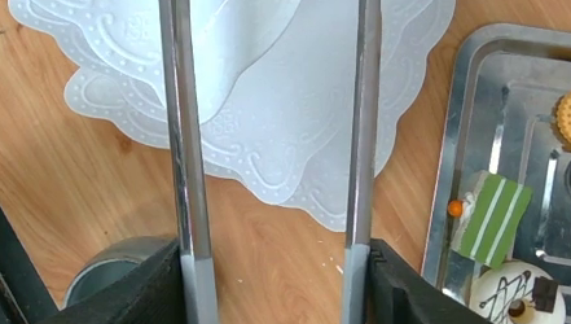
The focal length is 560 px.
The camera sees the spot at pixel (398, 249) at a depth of 0.430 metres.
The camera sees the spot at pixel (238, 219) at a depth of 0.441 metres.
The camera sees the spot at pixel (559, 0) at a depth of 0.429 metres.
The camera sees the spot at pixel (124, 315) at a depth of 0.091 metres.
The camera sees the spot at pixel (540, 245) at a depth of 0.421 metres.
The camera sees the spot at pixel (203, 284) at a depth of 0.127 metres.
